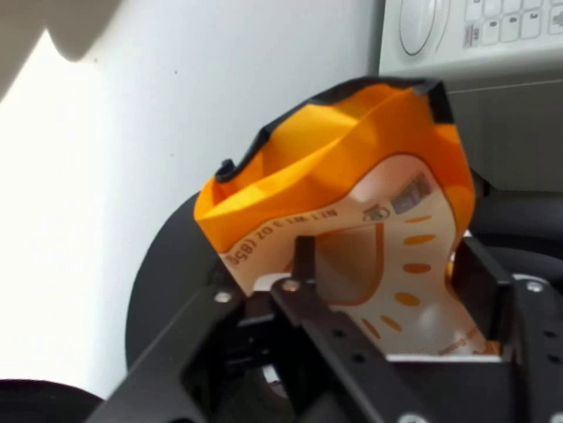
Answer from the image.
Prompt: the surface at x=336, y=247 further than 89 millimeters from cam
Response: yes

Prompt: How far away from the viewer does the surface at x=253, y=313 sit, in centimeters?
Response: 11.9 centimeters

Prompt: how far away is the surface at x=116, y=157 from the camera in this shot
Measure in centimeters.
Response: 19.6 centimeters

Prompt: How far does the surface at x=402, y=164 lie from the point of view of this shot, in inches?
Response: 5.0 inches

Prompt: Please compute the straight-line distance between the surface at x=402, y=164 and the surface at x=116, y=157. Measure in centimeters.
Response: 13.0 centimeters

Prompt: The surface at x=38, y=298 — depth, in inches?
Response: 6.9 inches

